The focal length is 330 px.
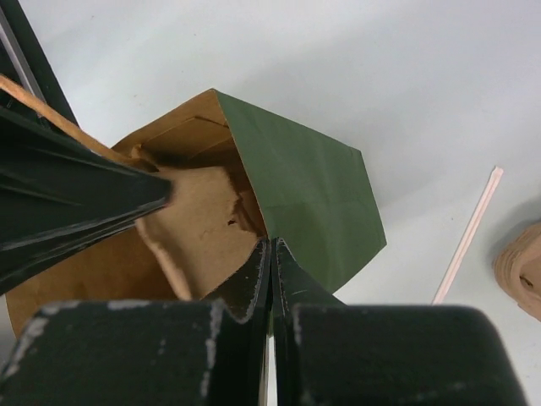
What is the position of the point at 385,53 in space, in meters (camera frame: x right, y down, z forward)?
(0.154, -0.210, 0.456)

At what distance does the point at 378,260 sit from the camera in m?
0.46

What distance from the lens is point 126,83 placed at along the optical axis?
48.6 cm

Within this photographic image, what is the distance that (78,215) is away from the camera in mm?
138

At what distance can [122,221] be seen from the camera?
0.501 ft

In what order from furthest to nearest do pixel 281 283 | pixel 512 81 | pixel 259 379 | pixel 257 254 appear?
pixel 512 81 → pixel 257 254 → pixel 281 283 → pixel 259 379

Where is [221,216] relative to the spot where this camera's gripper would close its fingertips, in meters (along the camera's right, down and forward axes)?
(-0.028, -0.011, 0.034)

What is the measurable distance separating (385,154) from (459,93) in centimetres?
12.9

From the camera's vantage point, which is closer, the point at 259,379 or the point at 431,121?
the point at 259,379

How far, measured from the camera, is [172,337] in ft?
0.10

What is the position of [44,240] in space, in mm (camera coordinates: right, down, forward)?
(-93, 14, 133)

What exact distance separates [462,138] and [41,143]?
0.47 metres

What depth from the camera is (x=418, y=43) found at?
0.45m

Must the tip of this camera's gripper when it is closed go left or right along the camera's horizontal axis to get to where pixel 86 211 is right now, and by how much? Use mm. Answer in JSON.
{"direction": "left", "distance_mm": 79}

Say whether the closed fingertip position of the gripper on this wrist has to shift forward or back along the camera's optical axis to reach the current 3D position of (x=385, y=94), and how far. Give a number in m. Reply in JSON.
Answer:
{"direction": "forward", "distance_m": 0.306}

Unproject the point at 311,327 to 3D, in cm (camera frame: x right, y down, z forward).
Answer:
(0.4, 1.2, 3.3)

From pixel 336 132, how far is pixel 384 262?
0.630 feet

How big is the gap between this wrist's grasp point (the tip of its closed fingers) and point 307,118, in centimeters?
34.7

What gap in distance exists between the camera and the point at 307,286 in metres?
0.09

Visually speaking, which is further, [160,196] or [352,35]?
[352,35]

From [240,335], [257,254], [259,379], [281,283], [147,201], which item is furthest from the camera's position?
[147,201]

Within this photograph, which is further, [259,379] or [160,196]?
[160,196]

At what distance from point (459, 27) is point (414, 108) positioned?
12.6cm

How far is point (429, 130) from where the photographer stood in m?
0.45

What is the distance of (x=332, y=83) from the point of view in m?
0.46

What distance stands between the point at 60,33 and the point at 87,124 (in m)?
0.15
